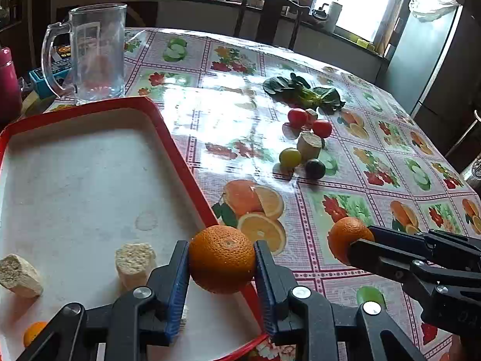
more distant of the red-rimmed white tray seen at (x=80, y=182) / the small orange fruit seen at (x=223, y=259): the red-rimmed white tray
